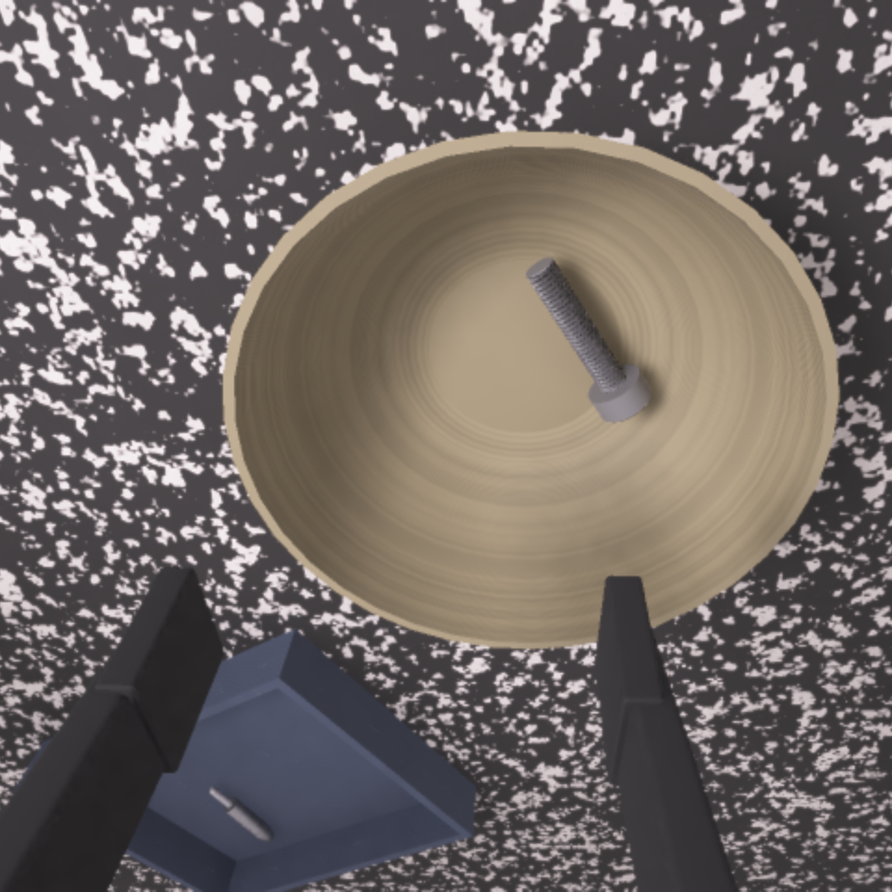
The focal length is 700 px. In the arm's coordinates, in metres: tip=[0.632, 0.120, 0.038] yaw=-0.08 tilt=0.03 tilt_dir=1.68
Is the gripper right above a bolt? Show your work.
Bolt: at (612, 380)
Where the gripper would land: (456, 321)
Offset right in the image ≈ 0.051 m
Offset up in the image ≈ -0.013 m
Image right, in the arm's axes = (cos(yaw), sin(yaw)) = (cos(-0.08), sin(-0.08)) = (0.997, -0.080)
Image up, in the arm's axes = (-sin(yaw), cos(yaw)) = (0.080, 0.997)
Move = offset right × image right + offset up × image up = 0.051 × (0.997, -0.080) + (-0.013) × (0.080, 0.997) = (0.050, -0.017) m
New position = tip + move = (0.632, 0.120) + (0.050, -0.017) = (0.682, 0.103) m
Distance to move = √(0.050² + (-0.017)²) = 0.053 m
Lined up (within 0.02 m)? 0.053 ≥ 0.02, so no
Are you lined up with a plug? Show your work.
Plug: at (244, 816)
Where the gripper would land: (456, 321)
Offset right in the image ≈ -0.137 m
Offset up in the image ≈ -0.315 m
Image right, in the arm's axes = (cos(yaw), sin(yaw)) = (cos(-0.08), sin(-0.08)) = (0.997, -0.080)
Image up, in the arm's axes = (-sin(yaw), cos(yaw)) = (0.080, 0.997)
Move = offset right × image right + offset up × image up = -0.137 × (0.997, -0.080) + (-0.315) × (0.080, 0.997) = (-0.162, -0.303) m
New position = tip + move = (0.632, 0.120) + (-0.162, -0.303) = (0.470, -0.183) m
Distance to move = √((-0.162)² + (-0.303)²) = 0.344 m
Lined up (within 0.02 m)? 0.344 ≥ 0.02, so no
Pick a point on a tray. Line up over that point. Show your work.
Tray: at (296, 779)
Where the gripper would land: (456, 321)
Offset right in the image ≈ -0.102 m
Offset up in the image ≈ -0.286 m
Image right, in the arm's axes = (cos(yaw), sin(yaw)) = (cos(-0.08), sin(-0.08)) = (0.997, -0.080)
Image up, in the arm's axes = (-sin(yaw), cos(yaw)) = (0.080, 0.997)
Move = offset right × image right + offset up × image up = -0.102 × (0.997, -0.080) + (-0.286) × (0.080, 0.997) = (-0.125, -0.277) m
New position = tip + move = (0.632, 0.120) + (-0.125, -0.277) = (0.507, -0.157) m
Distance to move = √((-0.125)² + (-0.277)²) = 0.304 m
Lined up to begin with (within 0.02 m)? 0.304 ≥ 0.02, so no
